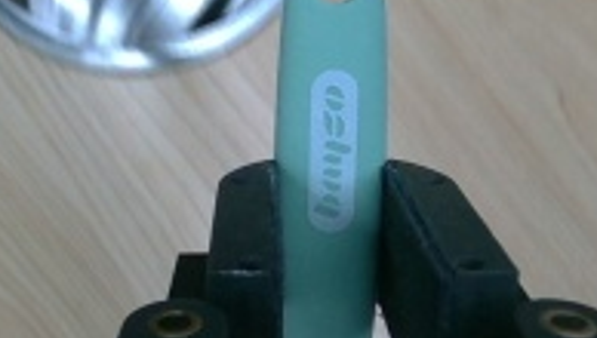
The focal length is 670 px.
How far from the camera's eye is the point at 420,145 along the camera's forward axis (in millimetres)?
262

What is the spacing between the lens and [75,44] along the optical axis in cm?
25.8

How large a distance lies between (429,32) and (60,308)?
0.590ft

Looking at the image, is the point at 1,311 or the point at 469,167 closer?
the point at 1,311

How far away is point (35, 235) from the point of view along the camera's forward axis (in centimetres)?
23.7

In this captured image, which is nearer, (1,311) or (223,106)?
(1,311)

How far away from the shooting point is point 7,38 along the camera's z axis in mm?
260

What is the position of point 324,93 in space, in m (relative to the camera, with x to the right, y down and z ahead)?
(0.004, -0.011, 0.095)

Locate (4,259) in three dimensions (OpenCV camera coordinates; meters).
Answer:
(-0.104, 0.032, 0.233)

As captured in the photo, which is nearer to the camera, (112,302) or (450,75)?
(112,302)

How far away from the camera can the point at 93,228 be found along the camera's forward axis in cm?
23.9

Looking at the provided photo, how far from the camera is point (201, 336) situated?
0.220 ft

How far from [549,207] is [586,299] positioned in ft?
0.119

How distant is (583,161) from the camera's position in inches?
10.51

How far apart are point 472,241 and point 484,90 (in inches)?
8.06

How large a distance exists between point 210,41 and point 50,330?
12.3cm

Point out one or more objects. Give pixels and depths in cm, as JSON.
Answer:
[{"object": "teal spatula handle", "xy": [330, 130], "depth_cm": 9.5}]

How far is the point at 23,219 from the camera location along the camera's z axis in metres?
0.238
